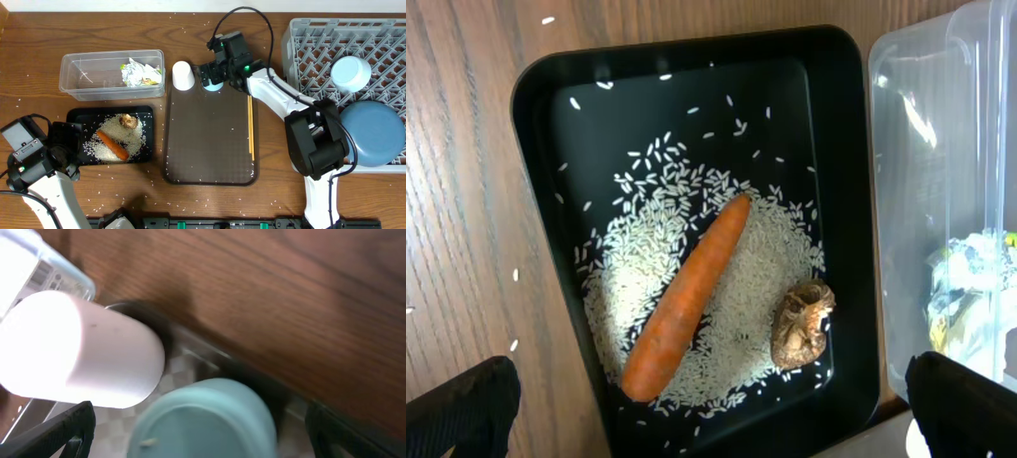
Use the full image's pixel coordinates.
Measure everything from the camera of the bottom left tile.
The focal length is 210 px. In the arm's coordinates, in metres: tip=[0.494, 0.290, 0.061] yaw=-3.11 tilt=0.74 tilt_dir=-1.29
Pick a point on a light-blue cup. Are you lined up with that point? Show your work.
Light-blue cup: pixel (203, 420)
Spot straight below the gripper: (200, 418)
Offset right in the picture ≈ 0.005 m
Offset up in the picture ≈ 0.001 m
Picture right, in the arm's axes = (cos(yaw), sin(yaw)) = (cos(-3.11), sin(-3.11)) = (-1.000, -0.032)
Picture up, in the arm's axes = (-sin(yaw), cos(yaw)) = (0.032, -1.000)
Move = offset right × picture right + offset up × picture up = 0.005 × (-1.000, -0.032) + 0.001 × (0.032, -1.000) = (-0.005, -0.001) m
Target = tip + move = (0.494, 0.290) + (-0.005, -0.001) = (0.489, 0.289) m
Distance to move = √((-0.005)² + (-0.001)²) = 0.005 m
Lined up (within 0.02 m)? 0.005 < 0.02, so yes
